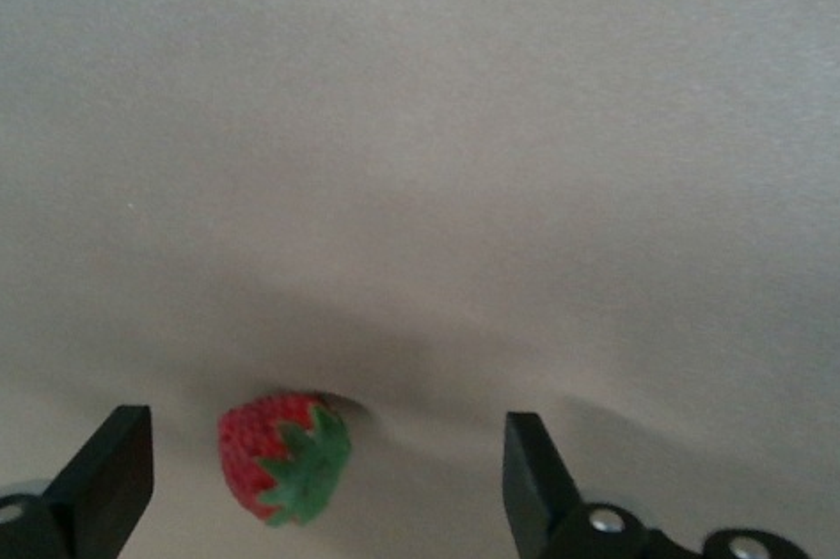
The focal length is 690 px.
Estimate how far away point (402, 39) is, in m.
0.161
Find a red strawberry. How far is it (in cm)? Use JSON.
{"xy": [285, 442], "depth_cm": 16.1}
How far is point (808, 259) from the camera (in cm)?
15.5
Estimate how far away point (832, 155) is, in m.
0.150
